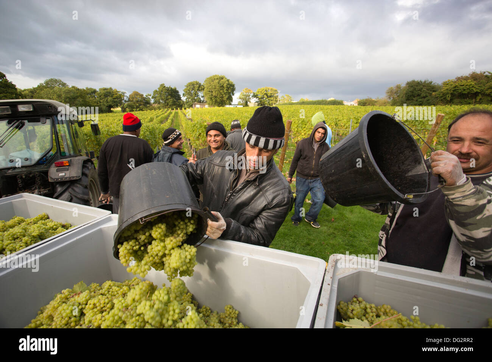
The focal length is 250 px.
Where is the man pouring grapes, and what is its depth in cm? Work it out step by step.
Position in the image: (246, 183)
Endpoints: (234, 240), (264, 106)
Size in pixels = √((264 - 234)² + (240 - 106)²) = 137 px
Real size ≈ 66.4 cm
Depth = focal length × real size / size in pixels = 250 × 66.4 / 137 = 121.2 cm
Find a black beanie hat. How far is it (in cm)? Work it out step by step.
Position in the image: (265, 128)
Endpoints: (260, 147), (271, 106)
Size in pixels = √((271 - 260)² + (147 - 106)²) = 42 px
Real size ≈ 19.8 cm
Depth = focal length × real size / size in pixels = 250 × 19.8 / 42 = 117.9 cm
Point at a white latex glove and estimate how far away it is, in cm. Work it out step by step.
Position in the image: (447, 167)
Endpoints: (433, 152), (459, 181)
Size in pixels = √((459 - 433)² + (181 - 152)²) = 39 px
Real size ≈ 12.1 cm
Depth = focal length × real size / size in pixels = 250 × 12.1 / 39 = 77.6 cm
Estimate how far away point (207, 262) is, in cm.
102.3
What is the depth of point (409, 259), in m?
1.06
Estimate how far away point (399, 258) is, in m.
1.09
